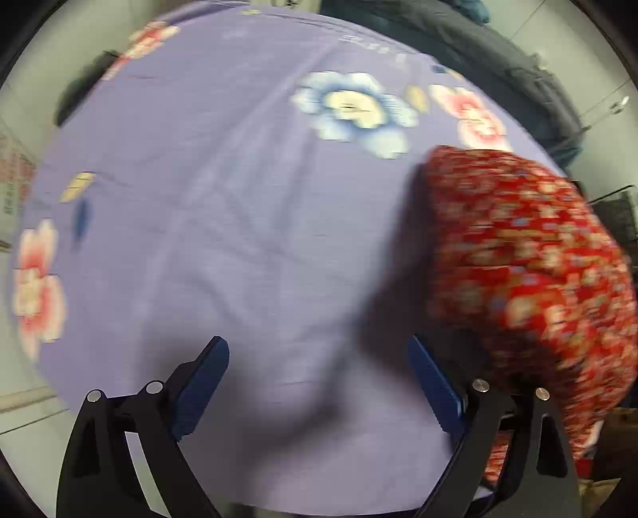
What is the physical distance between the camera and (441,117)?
267 millimetres

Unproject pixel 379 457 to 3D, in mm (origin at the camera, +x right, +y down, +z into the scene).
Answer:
(58, 178, 178)

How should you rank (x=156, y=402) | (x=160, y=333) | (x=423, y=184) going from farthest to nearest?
(x=423, y=184) > (x=160, y=333) > (x=156, y=402)

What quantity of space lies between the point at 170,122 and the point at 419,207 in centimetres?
27.9

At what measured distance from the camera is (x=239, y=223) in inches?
7.61

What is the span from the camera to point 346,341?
0.192 metres

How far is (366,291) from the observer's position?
0.202 meters

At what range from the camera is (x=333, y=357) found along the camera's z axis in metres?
0.187

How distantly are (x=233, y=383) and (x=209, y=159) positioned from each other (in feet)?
0.646

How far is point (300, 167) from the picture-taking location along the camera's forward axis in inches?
8.35

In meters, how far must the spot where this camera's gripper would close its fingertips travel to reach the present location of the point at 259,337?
0.070

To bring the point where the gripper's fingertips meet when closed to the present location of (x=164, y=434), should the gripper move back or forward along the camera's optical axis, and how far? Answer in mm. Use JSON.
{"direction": "back", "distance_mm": 82}

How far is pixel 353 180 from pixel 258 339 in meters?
0.163

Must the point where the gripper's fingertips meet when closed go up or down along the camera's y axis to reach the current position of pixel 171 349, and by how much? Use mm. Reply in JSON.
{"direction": "down", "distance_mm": 29}

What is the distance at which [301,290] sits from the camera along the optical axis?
0.634 ft

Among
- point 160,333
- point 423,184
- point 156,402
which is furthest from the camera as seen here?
point 423,184

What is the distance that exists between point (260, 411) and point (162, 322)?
10.6 centimetres

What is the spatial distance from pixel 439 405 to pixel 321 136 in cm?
24.1

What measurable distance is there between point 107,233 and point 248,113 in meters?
0.185

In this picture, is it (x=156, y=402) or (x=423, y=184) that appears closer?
(x=156, y=402)

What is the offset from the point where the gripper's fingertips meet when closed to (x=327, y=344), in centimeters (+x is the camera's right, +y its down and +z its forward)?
(0.8, 2.5, 5.9)

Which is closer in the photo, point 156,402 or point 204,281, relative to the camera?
point 156,402

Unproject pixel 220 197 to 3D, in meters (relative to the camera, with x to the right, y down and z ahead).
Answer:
(-0.084, -0.061, 0.194)

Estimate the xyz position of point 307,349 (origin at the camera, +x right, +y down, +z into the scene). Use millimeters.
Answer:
(-9, 63, 186)

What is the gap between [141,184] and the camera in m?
0.181

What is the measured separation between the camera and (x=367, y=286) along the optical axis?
0.203m
